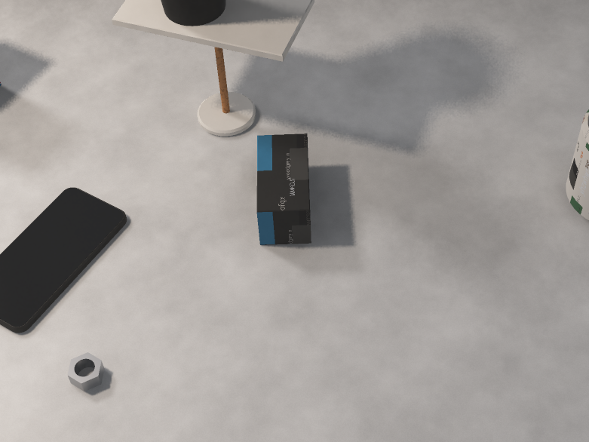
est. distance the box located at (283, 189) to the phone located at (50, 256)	0.219 m
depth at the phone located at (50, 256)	0.903 m
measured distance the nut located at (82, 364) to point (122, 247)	0.128 m
